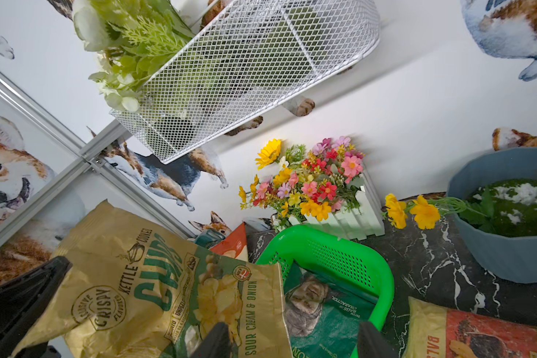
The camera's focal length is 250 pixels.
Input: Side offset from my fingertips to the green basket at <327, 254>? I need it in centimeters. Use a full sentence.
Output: The left-right offset of the green basket with respect to the end effector is 6.1 cm right.
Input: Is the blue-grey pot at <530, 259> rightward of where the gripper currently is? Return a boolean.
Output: True
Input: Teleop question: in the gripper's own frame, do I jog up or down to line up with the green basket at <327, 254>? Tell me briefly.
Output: It's down in the gripper's frame.
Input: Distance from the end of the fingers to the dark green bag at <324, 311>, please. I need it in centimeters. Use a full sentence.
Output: From the end effector fingertips to the dark green bag at <324, 311> it is 36.4 cm.
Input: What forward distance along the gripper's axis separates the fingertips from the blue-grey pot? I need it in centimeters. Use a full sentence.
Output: Ignoring sideways offset, the blue-grey pot is ahead of the fingertips along the approach axis by 15.7 cm.
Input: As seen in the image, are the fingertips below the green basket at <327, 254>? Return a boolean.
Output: True.
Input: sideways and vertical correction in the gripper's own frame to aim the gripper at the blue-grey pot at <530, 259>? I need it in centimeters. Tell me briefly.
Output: Move 26.5 cm right and 9.9 cm down.
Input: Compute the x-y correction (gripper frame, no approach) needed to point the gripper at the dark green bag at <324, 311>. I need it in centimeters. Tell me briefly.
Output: Go 5.1 cm right and 27.4 cm down.
